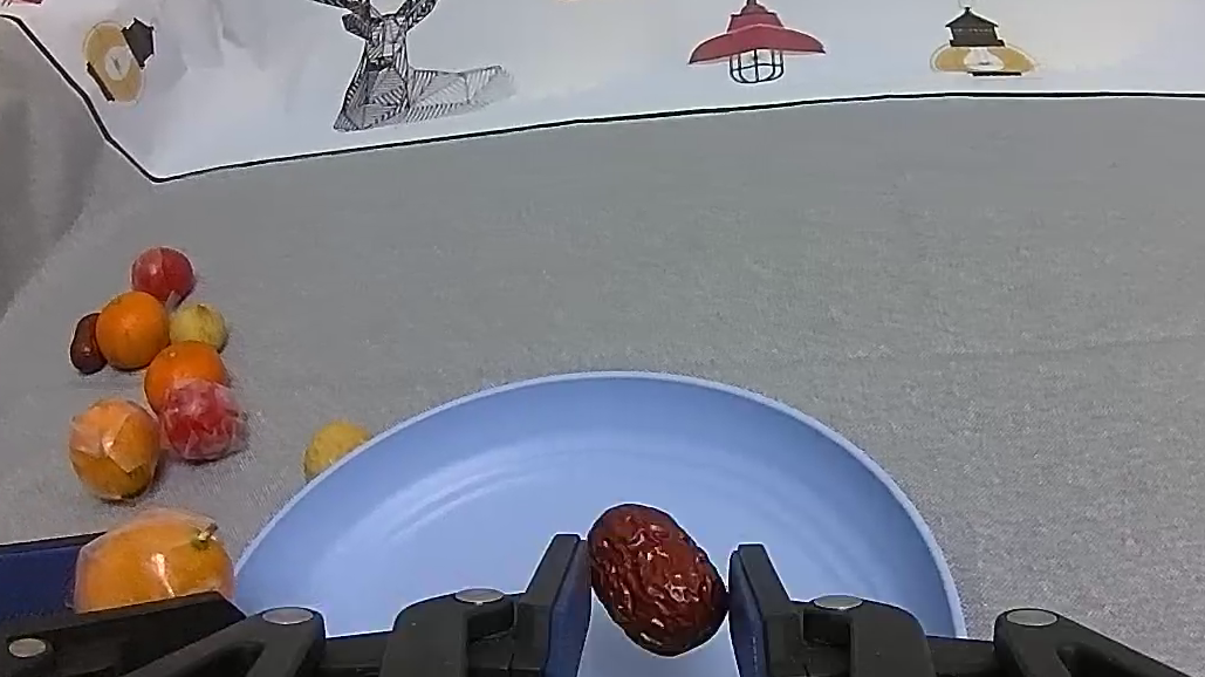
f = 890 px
Quick check: width of the dark wrinkled date near (658, 588) (centimetres)?
1.9 centimetres
Which one's nearer, the dark wrinkled date near (658, 588) or the orange near (131, 329)?
the dark wrinkled date
